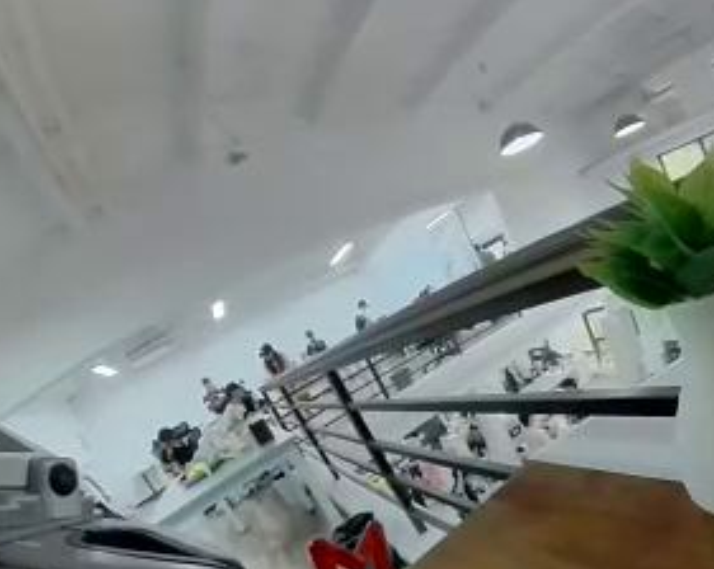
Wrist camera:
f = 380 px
Estimate the real-world distance between the surface at (405, 339) and the surface at (186, 483). -> about 1.81 m
When you look at this picture and think about how far things are from the camera, which would you say is nearer, the surface at (529, 405) or the surface at (705, 189)? -> the surface at (705, 189)
what depth is the surface at (107, 298) at -> about 4.10 m
Quick check: how far is the surface at (705, 189) from the surface at (473, 54)? -> about 5.62 m
Please tell me the depth of the surface at (341, 328) as seen from the camera. -> about 7.08 m
